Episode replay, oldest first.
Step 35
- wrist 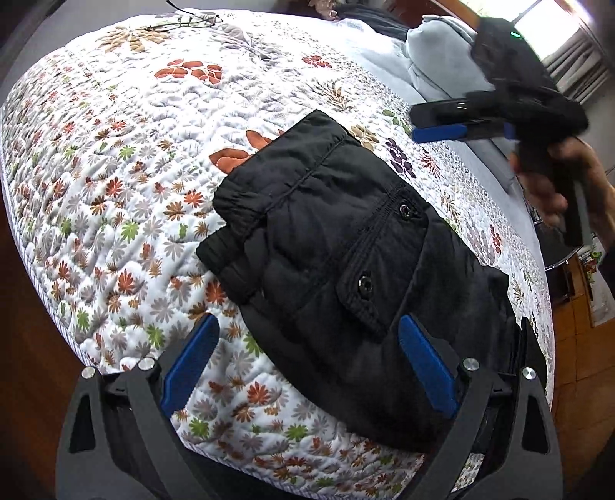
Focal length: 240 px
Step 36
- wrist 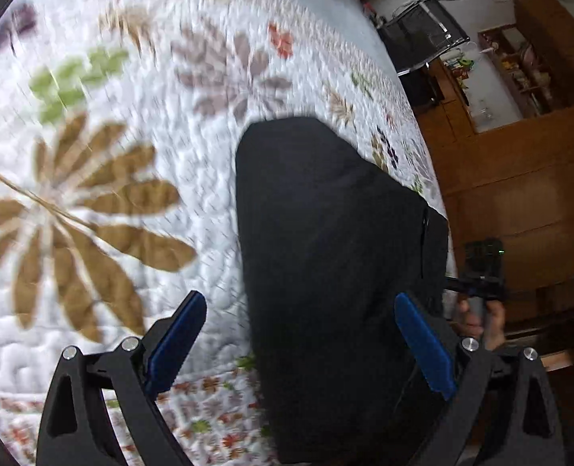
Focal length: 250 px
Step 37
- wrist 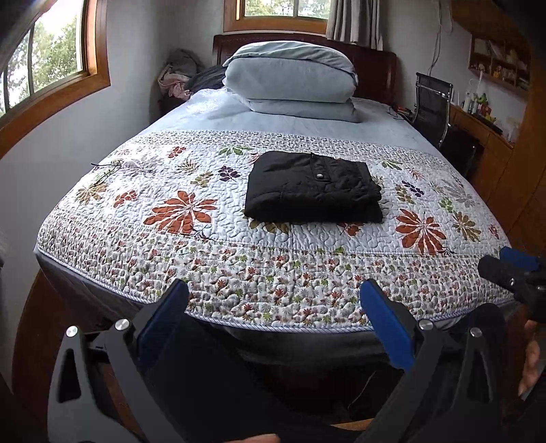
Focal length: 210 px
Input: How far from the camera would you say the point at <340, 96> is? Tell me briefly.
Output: 95.1 cm from the camera.
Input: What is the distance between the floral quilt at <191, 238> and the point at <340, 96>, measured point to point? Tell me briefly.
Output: approx 104.8 cm
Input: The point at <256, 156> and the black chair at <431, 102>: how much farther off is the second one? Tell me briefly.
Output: About 38.9 cm further away.
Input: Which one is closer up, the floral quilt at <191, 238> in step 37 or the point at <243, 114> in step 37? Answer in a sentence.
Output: The nearer one is the floral quilt at <191, 238> in step 37.
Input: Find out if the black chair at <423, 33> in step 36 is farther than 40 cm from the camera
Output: Yes.
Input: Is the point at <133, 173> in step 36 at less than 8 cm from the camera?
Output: No.
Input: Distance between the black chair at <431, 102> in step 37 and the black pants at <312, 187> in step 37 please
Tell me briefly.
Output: Straight line: 158.6 cm.
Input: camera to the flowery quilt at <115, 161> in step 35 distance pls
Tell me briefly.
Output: Somewhere near 11.4 cm.
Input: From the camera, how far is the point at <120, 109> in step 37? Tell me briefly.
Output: Roughly 113.2 cm from the viewpoint.
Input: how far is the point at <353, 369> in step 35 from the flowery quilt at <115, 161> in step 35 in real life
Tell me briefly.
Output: Close to 20.1 cm.
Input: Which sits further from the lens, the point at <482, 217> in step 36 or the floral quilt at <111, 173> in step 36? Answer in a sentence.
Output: I think the point at <482, 217> in step 36.
